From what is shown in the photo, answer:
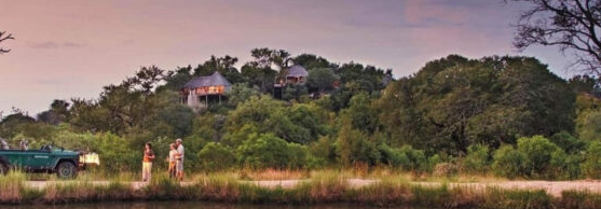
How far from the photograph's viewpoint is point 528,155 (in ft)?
76.3

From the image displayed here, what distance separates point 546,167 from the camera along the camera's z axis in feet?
76.4

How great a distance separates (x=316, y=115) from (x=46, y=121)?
1366 inches

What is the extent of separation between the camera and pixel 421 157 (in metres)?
26.8

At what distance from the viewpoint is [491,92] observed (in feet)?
93.1

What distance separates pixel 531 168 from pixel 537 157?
362mm

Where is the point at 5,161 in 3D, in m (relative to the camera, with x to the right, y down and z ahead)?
(-8.89, 1.72, 23.15)

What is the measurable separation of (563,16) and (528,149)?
5384mm

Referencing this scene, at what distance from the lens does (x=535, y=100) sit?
27.8 metres

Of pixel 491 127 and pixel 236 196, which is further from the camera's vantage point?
pixel 491 127

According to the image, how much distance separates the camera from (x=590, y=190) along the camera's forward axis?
18820 mm

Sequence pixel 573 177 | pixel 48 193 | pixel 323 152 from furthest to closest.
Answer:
pixel 323 152 > pixel 573 177 > pixel 48 193

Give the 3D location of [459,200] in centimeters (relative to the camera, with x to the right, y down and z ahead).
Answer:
(363, 223, 1879)

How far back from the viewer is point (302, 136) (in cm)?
3930

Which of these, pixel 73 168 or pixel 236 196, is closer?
pixel 236 196

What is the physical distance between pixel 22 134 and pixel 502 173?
27842 mm

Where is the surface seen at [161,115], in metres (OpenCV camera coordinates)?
(-9.59, 0.79, 53.80)

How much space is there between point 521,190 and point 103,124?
34.6m

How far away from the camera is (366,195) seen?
19.5 meters

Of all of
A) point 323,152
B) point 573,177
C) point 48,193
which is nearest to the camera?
point 48,193

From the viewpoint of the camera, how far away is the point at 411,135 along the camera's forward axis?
2990cm

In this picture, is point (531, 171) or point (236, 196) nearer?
point (236, 196)

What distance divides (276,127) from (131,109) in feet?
48.0
